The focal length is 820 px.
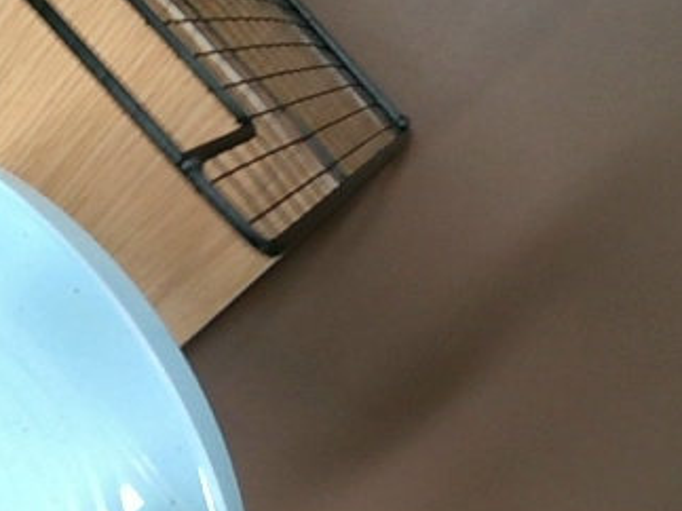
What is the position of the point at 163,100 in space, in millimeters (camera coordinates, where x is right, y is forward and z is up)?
(-60, 278, 52)

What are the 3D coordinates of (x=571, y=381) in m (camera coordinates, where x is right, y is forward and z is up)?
(0.124, 0.443, -0.068)

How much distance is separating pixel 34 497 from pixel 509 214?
0.990ft

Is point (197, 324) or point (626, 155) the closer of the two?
point (197, 324)

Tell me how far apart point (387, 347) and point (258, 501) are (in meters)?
0.137

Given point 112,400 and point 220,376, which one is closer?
point 112,400

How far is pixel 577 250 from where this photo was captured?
425mm

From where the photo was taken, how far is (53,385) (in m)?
0.172

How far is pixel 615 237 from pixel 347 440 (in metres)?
0.190

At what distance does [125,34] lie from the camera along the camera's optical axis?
0.275 m

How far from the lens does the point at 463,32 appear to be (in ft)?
1.347

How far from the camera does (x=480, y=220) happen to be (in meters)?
0.432

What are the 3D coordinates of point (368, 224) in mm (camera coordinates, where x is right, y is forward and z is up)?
(14, 446, 16)

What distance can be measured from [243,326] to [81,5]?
9.46 inches

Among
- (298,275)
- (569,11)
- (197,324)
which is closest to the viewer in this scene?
(197,324)

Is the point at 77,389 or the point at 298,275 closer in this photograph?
the point at 77,389

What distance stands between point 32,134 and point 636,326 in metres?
0.308

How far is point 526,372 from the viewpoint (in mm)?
448

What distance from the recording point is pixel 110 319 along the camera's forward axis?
15.8cm

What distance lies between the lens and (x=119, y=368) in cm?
16.2

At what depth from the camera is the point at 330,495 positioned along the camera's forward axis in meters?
0.494

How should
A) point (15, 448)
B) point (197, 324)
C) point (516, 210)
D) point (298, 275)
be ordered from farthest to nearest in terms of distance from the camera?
point (298, 275) → point (516, 210) → point (197, 324) → point (15, 448)

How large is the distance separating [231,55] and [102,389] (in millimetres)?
147
